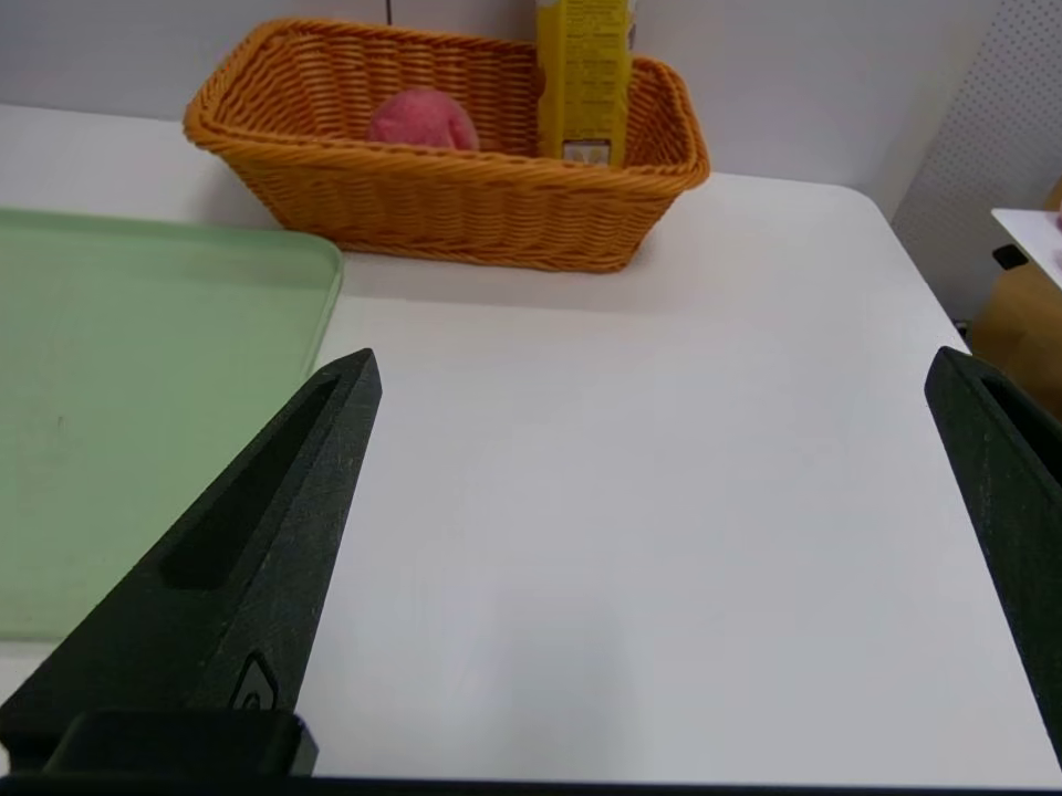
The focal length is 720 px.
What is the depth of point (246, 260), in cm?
44.0
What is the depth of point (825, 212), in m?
0.59
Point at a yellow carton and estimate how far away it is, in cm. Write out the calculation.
Position in the image: (590, 125)
Edge pixels: (543, 83), (627, 83)
Size in pixels = 627 - 543 = 84 px
Real size ≈ 5.2 cm
Distance = focal length × real size / size in pixels = 720 × 5.2 / 84 = 44.6 cm
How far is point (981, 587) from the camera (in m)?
0.34
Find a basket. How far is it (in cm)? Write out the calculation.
Position in the image: (497, 206)
Edge pixels: (186, 116), (706, 177)
Size in pixels = √((706 - 186)² + (177 - 116)²) = 524 px
Real size ≈ 28.5 cm
Distance = focal length × real size / size in pixels = 720 × 28.5 / 524 = 39.2 cm
